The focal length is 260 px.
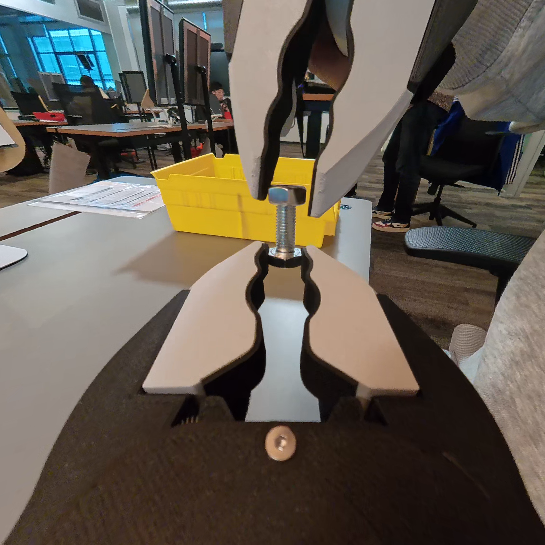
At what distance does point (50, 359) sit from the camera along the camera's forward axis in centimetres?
24.8

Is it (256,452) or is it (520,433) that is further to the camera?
(520,433)

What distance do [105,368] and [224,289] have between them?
0.133 feet

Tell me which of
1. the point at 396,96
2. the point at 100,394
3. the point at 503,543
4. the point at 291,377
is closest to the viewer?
the point at 503,543

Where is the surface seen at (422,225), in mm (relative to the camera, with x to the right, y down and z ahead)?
(1354, -431, 2272)

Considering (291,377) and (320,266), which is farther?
(291,377)

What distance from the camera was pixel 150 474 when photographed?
49 mm

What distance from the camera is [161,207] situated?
1.932ft

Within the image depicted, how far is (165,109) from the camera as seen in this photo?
261.6 cm

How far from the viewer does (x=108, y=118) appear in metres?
3.240

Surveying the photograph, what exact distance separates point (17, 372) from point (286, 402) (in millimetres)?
229

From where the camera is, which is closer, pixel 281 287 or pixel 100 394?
pixel 100 394

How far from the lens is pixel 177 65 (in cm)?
101.9

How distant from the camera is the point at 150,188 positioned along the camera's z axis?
0.718 metres

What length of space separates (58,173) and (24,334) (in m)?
2.643

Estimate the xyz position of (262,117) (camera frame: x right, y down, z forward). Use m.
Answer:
(-0.004, -0.064, 0.105)

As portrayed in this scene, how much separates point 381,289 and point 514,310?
1.422 metres

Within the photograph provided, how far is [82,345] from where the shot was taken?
10.25 inches

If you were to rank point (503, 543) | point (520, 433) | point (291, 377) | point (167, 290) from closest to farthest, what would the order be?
point (503, 543) → point (520, 433) → point (291, 377) → point (167, 290)

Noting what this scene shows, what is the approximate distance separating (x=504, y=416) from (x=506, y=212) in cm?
334.6

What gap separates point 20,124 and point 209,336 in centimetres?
466.1

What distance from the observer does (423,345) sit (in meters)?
0.072

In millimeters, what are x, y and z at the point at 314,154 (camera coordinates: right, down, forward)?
(287, -798, 1714)
